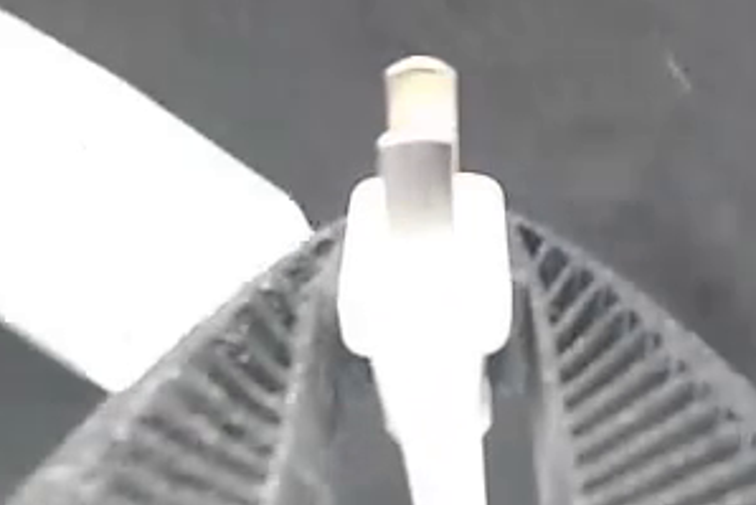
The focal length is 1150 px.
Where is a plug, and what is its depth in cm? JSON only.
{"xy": [427, 323], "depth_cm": 11.6}
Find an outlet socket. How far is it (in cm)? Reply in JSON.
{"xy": [54, 199], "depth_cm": 14.4}
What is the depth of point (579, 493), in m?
0.09
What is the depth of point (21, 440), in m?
0.16
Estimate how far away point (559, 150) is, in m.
0.17
